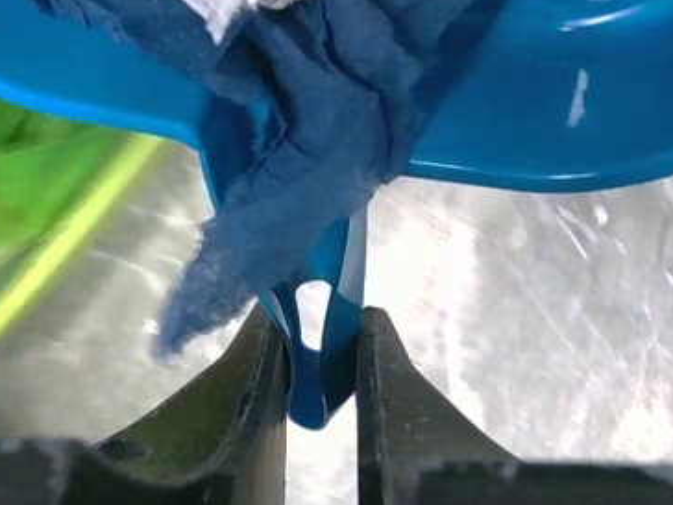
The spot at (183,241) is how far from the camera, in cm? About 42.5 centimetres
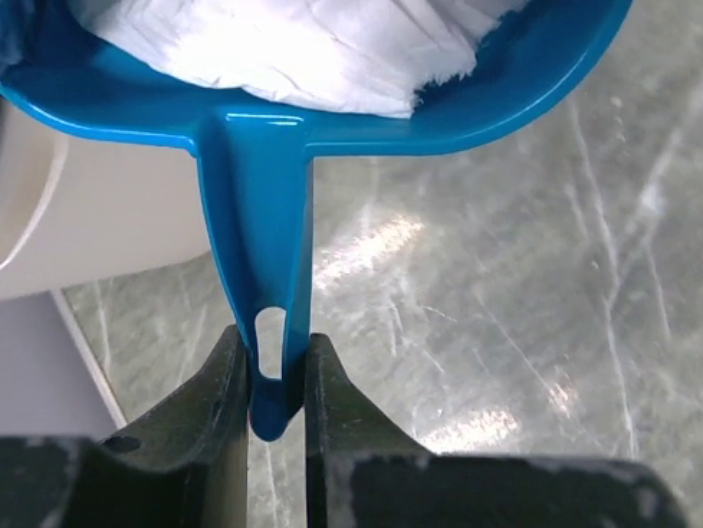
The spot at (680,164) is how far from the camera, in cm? About 33.5 centimetres
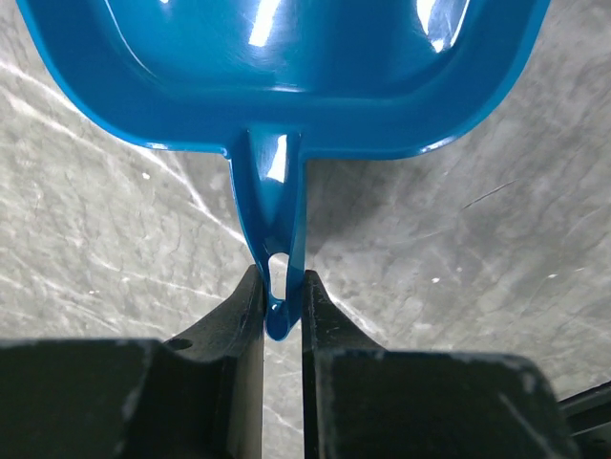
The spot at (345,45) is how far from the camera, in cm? About 9.7 centimetres
